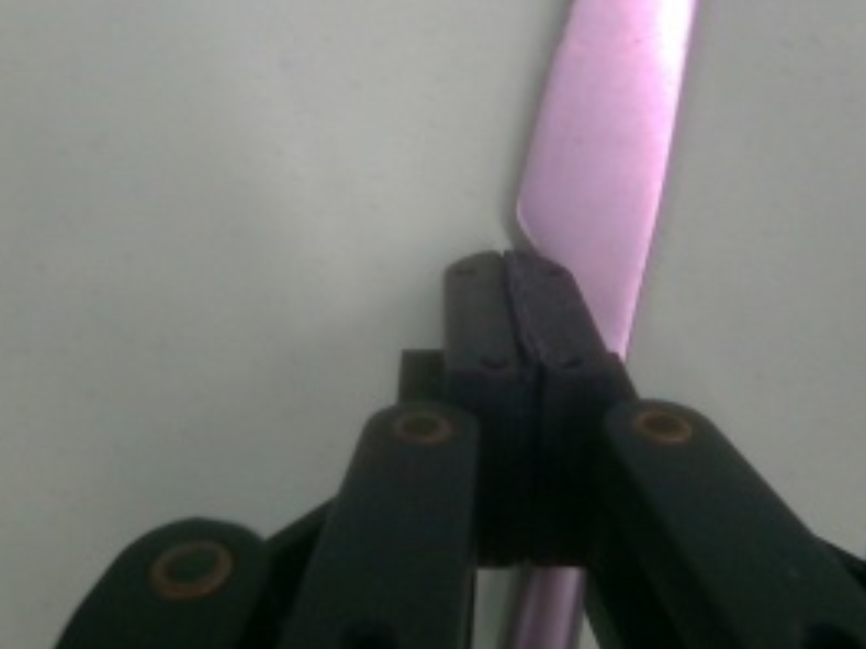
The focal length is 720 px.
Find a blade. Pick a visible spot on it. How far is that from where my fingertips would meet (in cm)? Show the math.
Where the fingertips would meet: at (493, 301), depth ≈ 11.2 cm
Blade: at (620, 113), depth ≈ 11.6 cm
Ahead = object depth - fingertip depth = 11.6 - 11.2 = 0.4 cm
Right of the fingertips ≈ 2.1 cm
Down from the fingertips ≈ -3.0 cm
Distance = √(ahead² + right² + down²) = √(0.4² + 2.1² + (-3.0)²) = 3.7 cm
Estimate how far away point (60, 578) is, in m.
0.11
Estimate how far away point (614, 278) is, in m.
0.12
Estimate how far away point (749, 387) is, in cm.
11.5
